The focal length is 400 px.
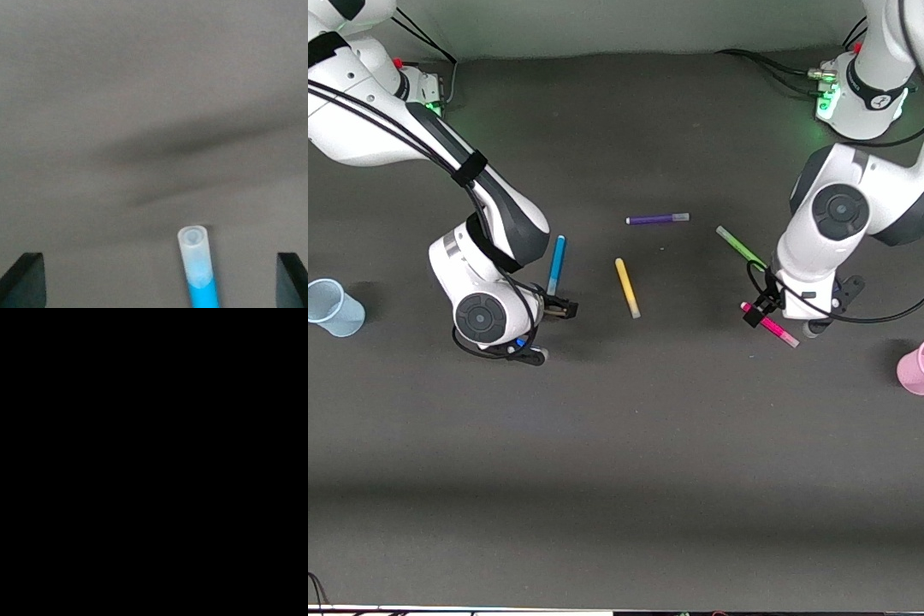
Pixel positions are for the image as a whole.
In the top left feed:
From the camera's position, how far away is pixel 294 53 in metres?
0.153

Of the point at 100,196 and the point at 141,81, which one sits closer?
the point at 141,81

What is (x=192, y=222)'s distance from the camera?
0.209 meters

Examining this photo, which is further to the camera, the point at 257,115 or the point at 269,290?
the point at 269,290

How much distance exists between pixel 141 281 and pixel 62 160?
96mm

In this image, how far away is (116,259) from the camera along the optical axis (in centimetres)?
22.7

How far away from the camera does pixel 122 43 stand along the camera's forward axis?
0.500 ft

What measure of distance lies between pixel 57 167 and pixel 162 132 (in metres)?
0.052

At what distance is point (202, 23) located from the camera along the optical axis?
0.147 m

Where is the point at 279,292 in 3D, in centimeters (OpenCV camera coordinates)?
(4.6, 5.0, 14.4)

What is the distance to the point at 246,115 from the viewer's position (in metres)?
0.170

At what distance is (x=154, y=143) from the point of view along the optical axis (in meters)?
0.180

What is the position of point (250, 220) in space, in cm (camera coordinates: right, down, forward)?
(5.1, 3.5, 20.8)

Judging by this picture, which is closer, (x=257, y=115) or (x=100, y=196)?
(x=257, y=115)

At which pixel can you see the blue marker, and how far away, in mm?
(202,296), 232 mm

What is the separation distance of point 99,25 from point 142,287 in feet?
0.521

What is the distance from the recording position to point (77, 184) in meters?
0.195
